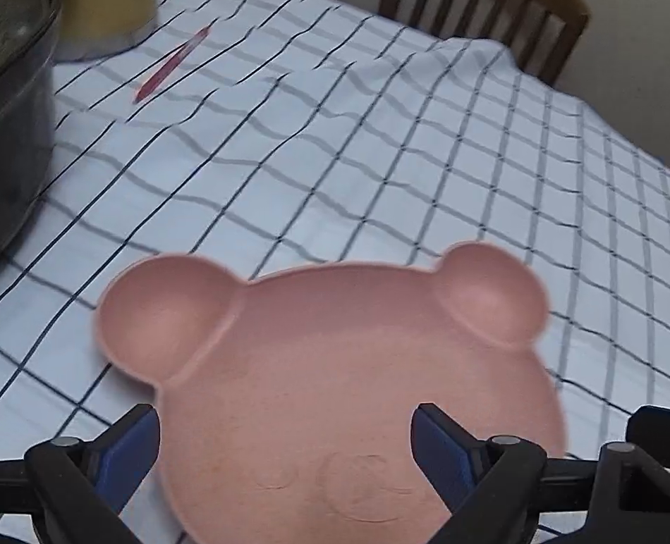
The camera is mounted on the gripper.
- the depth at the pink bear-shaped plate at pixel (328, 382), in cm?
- 25.8 centimeters
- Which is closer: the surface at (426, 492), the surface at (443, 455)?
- The surface at (443, 455)
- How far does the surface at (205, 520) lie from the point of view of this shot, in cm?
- 18.8 centimeters
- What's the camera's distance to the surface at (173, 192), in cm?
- 31.7 centimeters
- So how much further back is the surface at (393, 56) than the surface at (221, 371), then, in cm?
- 22.4 centimeters
